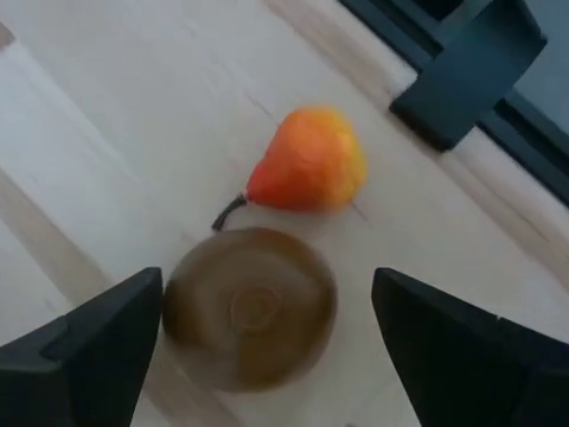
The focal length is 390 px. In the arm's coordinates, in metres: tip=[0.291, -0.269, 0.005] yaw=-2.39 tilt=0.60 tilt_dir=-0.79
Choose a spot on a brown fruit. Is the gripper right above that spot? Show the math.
Brown fruit: pixel (251, 305)
Spot straight below the gripper: (275, 284)
Gap right in the image ≈ -0.007 m
Gap up in the image ≈ -0.006 m
Image right, in the arm's axes = (cos(yaw), sin(yaw)) = (cos(-2.39), sin(-2.39)) = (-0.731, -0.683)
Image up, in the arm's axes = (-sin(yaw), cos(yaw)) = (0.683, -0.731)
Move = gap right · image right + gap up · image up = -0.007 · (-0.731, -0.683) + (-0.006) · (0.683, -0.731) = (0.001, 0.009) m
Goal = tip + move = (0.291, -0.269) + (0.001, 0.009) = (0.292, -0.260) m
Distance to move = √(0.001² + 0.009²) = 0.009 m
Lined up (within 0.02 m)? 0.009 < 0.02, so yes
